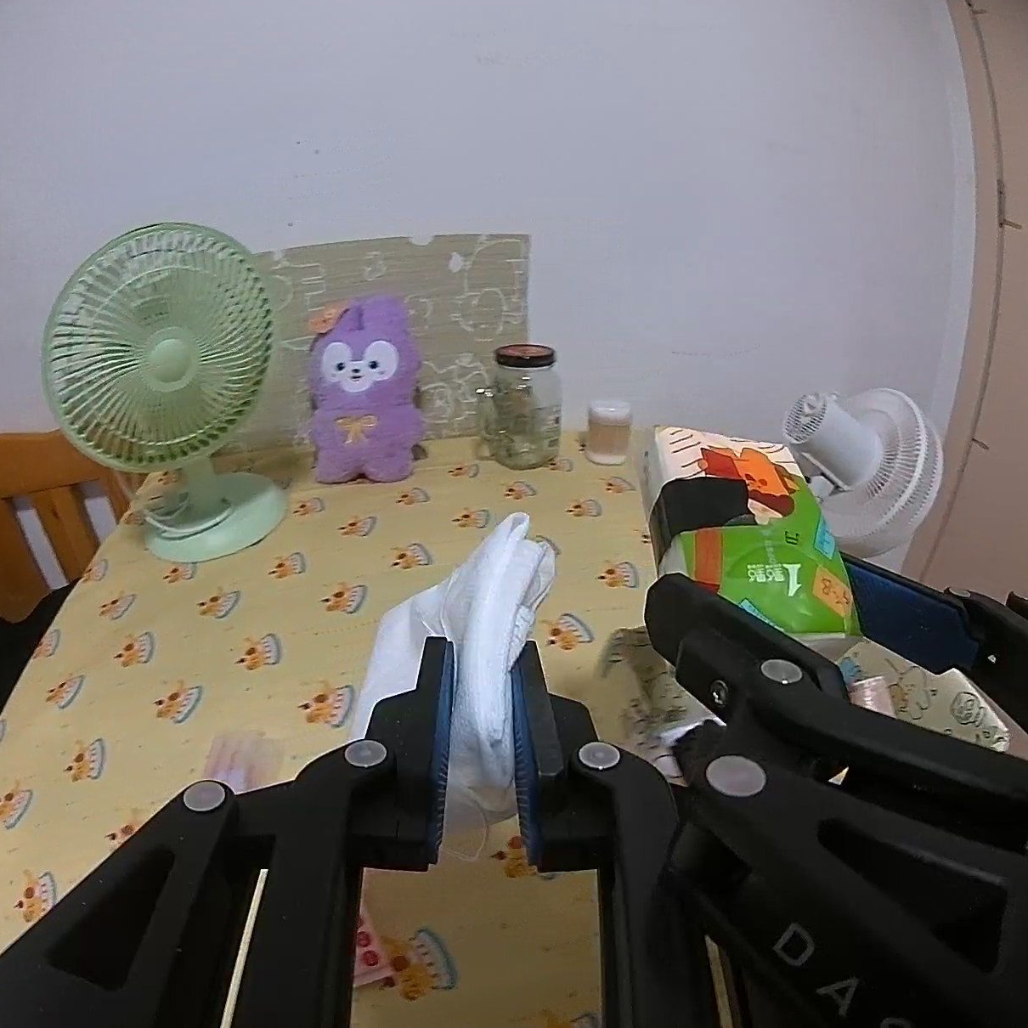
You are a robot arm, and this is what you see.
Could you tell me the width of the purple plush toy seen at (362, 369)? About 12.2 cm, judging by the image.
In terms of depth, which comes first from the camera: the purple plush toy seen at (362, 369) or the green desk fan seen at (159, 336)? That would be the green desk fan.
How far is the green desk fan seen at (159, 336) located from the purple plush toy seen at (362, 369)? ~26.1 cm
